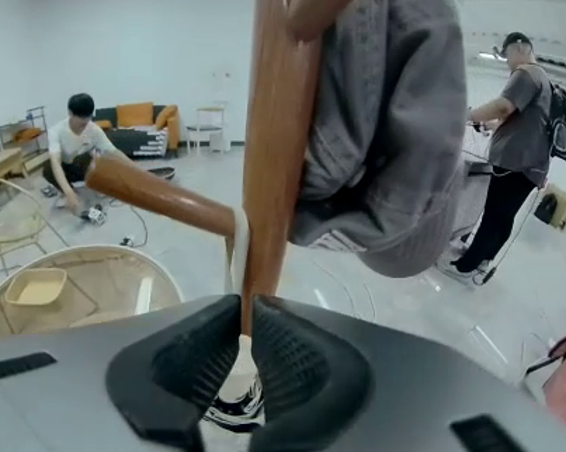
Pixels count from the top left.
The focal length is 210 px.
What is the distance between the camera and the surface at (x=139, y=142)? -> about 2.55 metres
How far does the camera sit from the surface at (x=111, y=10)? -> about 1.63 metres
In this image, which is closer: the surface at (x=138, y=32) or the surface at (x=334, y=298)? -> the surface at (x=334, y=298)
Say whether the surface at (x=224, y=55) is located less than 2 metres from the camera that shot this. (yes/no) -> no
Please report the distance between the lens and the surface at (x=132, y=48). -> about 2.18 metres
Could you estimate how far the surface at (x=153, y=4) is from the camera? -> about 1.89 metres
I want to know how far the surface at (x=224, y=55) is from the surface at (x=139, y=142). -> about 2.12 metres
